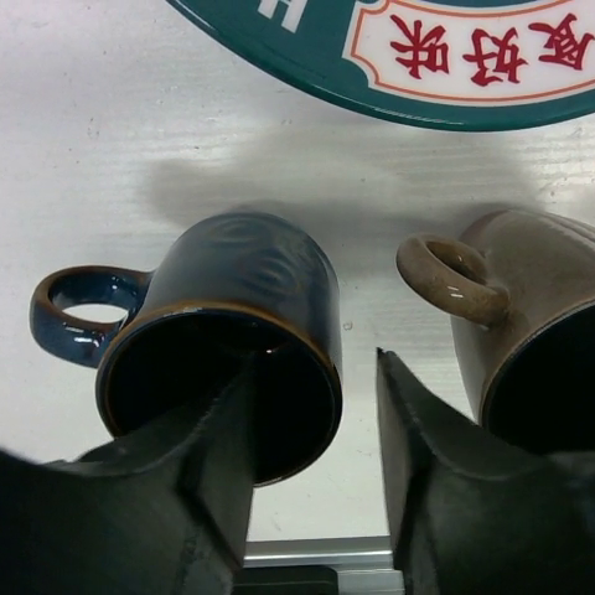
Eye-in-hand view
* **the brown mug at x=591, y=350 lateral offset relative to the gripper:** 9.0 centimeters right.
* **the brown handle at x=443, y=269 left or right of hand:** Right.
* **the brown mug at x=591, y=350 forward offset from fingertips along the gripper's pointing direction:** 1.3 centimeters.
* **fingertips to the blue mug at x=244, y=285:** 4.3 centimeters.
